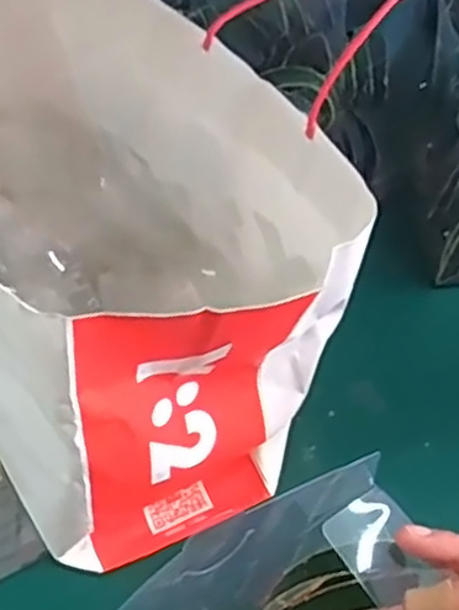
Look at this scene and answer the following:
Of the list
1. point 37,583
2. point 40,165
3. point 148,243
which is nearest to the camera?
point 37,583

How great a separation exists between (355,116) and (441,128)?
76 millimetres

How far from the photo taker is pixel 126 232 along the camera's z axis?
0.612 metres

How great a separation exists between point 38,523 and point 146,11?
0.340 m

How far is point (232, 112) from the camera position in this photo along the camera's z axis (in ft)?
1.712

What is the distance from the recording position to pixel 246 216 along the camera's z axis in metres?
0.574

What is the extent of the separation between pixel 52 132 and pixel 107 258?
15.2 cm

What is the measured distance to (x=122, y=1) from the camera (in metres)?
0.540

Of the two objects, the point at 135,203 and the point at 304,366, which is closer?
the point at 304,366

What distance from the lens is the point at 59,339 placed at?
0.369 m

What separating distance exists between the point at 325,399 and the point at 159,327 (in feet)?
0.806

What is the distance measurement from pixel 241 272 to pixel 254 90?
156mm

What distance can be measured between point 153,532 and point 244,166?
257mm

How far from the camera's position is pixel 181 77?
0.545m

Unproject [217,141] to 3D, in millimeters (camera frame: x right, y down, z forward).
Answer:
(-7, -109, 553)

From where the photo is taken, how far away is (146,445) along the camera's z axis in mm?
454

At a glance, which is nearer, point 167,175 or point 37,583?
point 37,583

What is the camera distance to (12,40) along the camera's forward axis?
2.002ft

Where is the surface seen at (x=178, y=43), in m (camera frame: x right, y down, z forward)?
(-0.031, -0.163, 0.528)

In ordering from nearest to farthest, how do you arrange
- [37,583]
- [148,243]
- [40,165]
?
[37,583] < [148,243] < [40,165]

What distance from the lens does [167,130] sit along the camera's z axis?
0.605 metres

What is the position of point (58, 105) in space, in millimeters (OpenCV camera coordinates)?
(-143, -165, 702)
